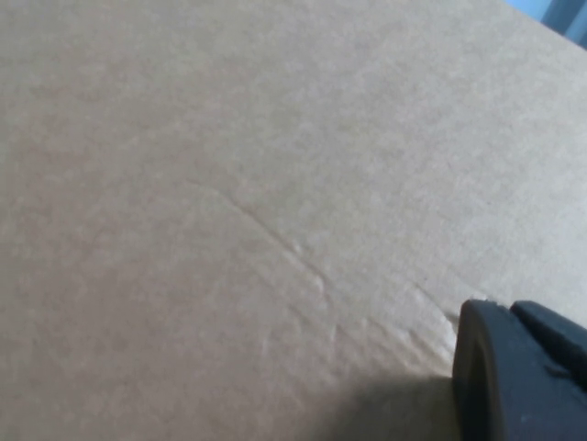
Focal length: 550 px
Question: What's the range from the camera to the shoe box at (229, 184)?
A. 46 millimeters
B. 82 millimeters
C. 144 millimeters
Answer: C

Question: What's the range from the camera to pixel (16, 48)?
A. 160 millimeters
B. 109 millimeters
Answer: A

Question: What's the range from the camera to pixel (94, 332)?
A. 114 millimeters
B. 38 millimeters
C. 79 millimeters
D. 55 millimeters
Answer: A

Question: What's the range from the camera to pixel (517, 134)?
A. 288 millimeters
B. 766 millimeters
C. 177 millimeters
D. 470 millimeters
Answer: C

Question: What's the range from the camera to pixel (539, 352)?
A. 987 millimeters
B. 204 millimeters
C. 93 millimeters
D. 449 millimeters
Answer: C

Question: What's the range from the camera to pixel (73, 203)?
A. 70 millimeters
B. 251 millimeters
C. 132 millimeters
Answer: C

